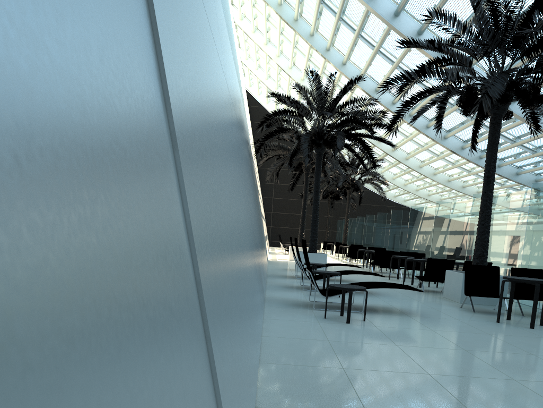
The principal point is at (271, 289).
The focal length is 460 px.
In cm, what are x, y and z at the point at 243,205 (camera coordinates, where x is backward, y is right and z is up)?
(-579, -36, 106)

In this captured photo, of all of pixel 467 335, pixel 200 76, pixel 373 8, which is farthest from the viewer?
pixel 373 8

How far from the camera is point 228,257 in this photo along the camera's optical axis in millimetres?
2974

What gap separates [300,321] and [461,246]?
31.4ft

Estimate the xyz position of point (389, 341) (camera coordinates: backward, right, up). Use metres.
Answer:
(-5.70, 1.45, -0.64)

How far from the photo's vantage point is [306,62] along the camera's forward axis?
2403 centimetres

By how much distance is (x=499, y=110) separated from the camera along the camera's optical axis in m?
9.94

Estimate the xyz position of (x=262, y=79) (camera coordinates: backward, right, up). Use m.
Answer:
(-32.62, -0.65, 14.84)

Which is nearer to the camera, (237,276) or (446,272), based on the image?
(237,276)

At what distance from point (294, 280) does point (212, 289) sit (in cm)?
1037

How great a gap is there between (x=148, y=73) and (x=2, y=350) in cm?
123

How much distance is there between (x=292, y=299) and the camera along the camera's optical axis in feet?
29.0

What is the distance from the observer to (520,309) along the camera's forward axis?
8.84 meters

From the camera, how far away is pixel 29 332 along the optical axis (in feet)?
1.86

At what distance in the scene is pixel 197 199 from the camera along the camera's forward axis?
6.54 feet

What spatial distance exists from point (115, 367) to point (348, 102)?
16174 mm

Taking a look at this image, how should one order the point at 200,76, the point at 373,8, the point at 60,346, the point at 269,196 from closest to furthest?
the point at 60,346, the point at 200,76, the point at 373,8, the point at 269,196

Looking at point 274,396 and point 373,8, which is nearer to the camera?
point 274,396

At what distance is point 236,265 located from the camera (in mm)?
3497

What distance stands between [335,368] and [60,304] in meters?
3.89

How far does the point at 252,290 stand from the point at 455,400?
2.35 meters

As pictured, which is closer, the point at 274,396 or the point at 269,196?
the point at 274,396

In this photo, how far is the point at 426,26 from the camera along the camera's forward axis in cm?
1446
